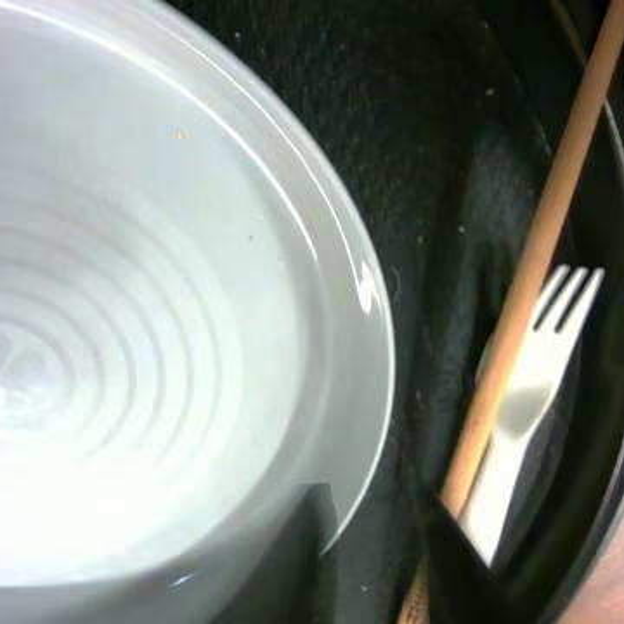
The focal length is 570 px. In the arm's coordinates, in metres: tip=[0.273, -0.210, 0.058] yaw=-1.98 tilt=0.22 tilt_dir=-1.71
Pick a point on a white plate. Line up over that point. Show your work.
White plate: at (106, 337)
Where the gripper would land: (322, 347)
Error right in the picture ≈ -0.054 m
Error up in the picture ≈ 0.008 m
Picture right, in the arm's axes = (cos(yaw), sin(yaw)) = (cos(-1.98), sin(-1.98)) = (-0.398, -0.917)
Picture up, in the arm's axes = (-sin(yaw), cos(yaw)) = (0.917, -0.398)
Move = error right · picture right + error up · picture up = -0.054 · (-0.398, -0.917) + 0.008 · (0.917, -0.398) = (0.029, 0.046) m
Target = tip + move = (0.273, -0.210) + (0.029, 0.046) = (0.302, -0.164) m
Length of the move = √(0.029² + 0.046²) = 0.054 m
Lined up already (within 0.02 m)? 0.054 ≥ 0.02, so no
